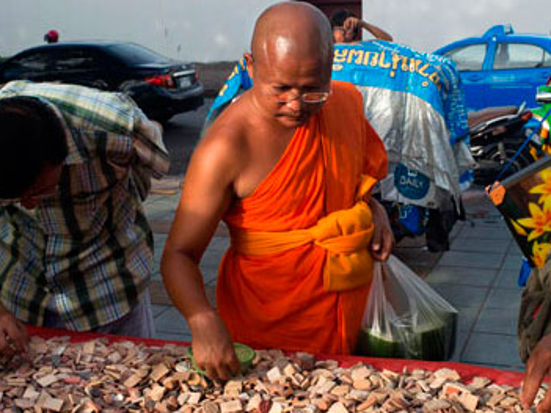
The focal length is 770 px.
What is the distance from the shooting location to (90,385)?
2.07 meters

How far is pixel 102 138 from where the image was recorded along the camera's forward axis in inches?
102

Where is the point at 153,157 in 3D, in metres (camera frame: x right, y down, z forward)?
(-0.42, -0.17, 2.70)

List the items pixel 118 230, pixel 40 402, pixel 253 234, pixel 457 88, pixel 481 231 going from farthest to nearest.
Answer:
pixel 481 231 → pixel 457 88 → pixel 118 230 → pixel 253 234 → pixel 40 402

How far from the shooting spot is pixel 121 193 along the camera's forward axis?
2782 millimetres

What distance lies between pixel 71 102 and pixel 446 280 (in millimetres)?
3449

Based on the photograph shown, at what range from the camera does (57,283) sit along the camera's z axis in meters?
2.73

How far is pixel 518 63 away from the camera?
32.2 feet

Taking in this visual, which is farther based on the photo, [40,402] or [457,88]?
[457,88]

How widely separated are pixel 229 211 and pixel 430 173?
10.3 ft

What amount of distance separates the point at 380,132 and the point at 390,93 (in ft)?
0.88

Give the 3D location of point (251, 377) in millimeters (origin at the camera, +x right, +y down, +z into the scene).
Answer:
(-62, 454, 2050)

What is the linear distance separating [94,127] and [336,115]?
2.63 ft

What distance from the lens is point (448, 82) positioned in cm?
522

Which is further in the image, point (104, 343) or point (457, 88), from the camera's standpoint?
point (457, 88)

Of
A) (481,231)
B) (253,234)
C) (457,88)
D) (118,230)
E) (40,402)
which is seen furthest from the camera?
(481,231)

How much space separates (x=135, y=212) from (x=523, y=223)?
143 cm

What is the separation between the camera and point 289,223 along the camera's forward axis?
234cm

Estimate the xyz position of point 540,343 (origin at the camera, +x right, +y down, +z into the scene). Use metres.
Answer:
(0.58, 0.30, 1.66)

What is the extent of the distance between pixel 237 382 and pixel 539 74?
847 cm

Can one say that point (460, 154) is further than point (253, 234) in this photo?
Yes

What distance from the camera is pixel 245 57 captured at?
2.44 meters

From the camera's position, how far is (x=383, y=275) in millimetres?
2524
